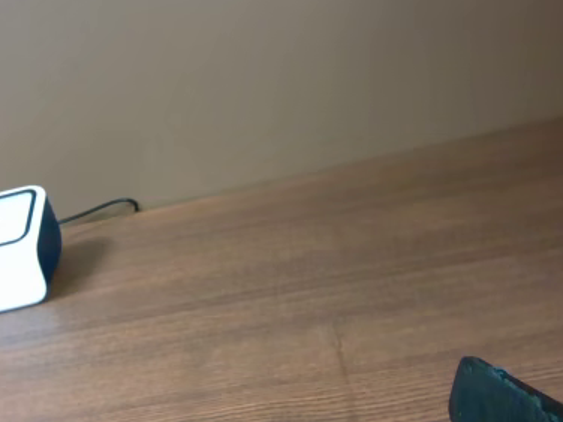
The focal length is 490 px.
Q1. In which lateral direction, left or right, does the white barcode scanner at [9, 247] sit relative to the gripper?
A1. Left.

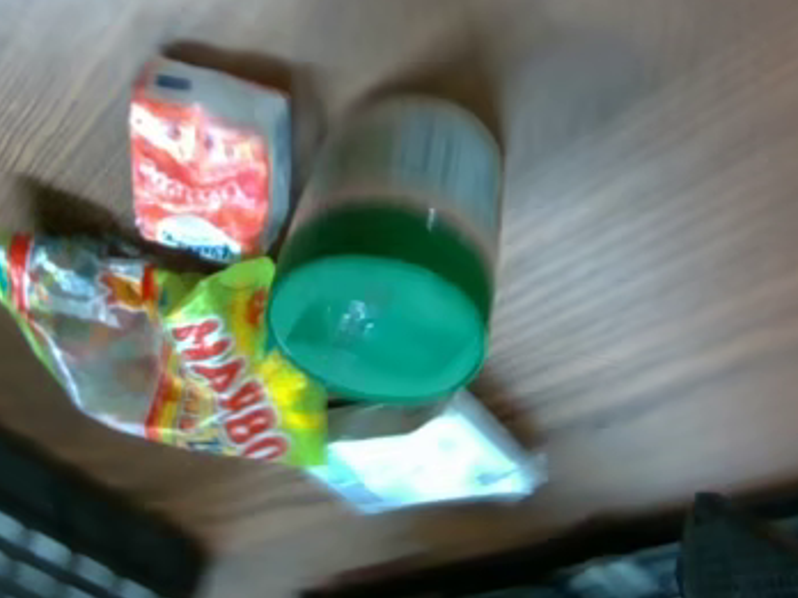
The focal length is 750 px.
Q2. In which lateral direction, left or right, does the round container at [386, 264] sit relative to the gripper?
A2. Right.

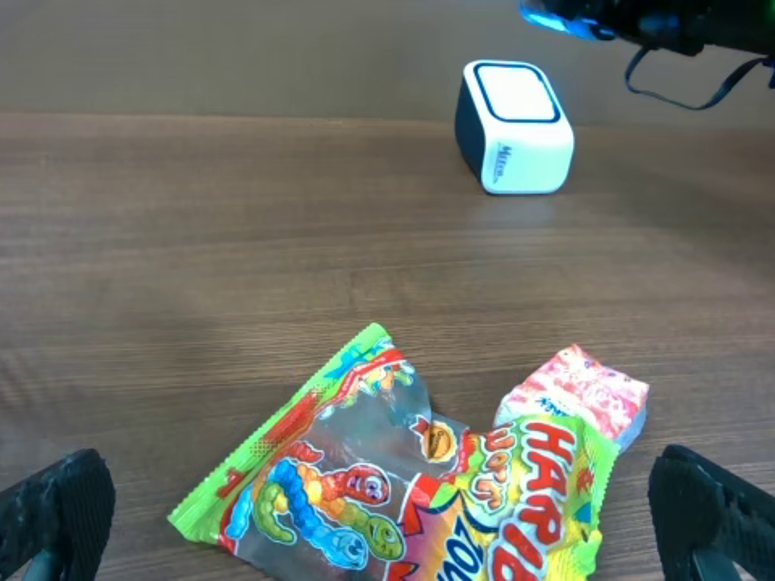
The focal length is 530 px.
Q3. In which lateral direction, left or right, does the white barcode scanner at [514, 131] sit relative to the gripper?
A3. Right.

